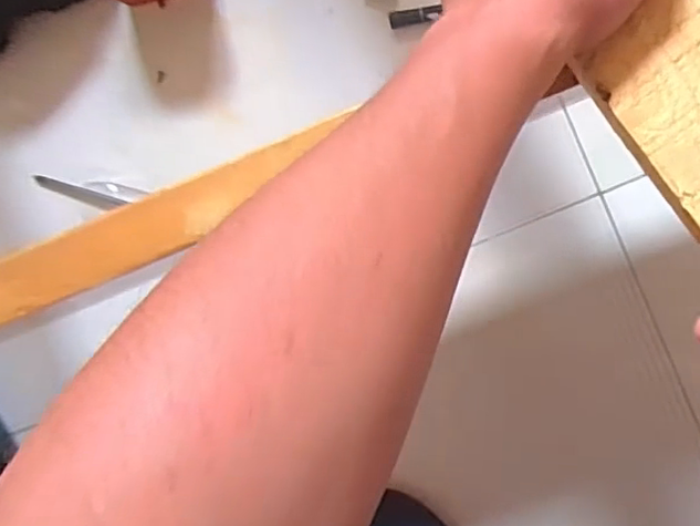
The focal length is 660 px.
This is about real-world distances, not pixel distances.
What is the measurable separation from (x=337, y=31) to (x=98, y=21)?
23.2 cm

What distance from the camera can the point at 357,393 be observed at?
180 mm

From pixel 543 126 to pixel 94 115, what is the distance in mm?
438

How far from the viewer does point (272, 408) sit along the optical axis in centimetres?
16.4

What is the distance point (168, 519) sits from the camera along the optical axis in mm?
149

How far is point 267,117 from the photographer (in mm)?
635

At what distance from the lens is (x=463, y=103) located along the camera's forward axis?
231 millimetres

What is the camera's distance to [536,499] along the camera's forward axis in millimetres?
635

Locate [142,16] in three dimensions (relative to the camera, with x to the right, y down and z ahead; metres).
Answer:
(-0.197, -0.242, 0.656)

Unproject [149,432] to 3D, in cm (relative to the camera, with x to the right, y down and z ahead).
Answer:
(-4.1, 3.5, 15.7)

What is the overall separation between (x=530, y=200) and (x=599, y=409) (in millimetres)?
211

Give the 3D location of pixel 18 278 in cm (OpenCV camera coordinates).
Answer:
(-18.4, 0.5, 41.7)

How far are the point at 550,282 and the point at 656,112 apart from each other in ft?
1.114

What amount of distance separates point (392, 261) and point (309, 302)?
0.097ft

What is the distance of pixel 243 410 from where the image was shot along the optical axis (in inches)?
6.33

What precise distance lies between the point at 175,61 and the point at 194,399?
0.560 m

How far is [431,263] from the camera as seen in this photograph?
0.673ft

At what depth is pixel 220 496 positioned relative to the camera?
0.154m
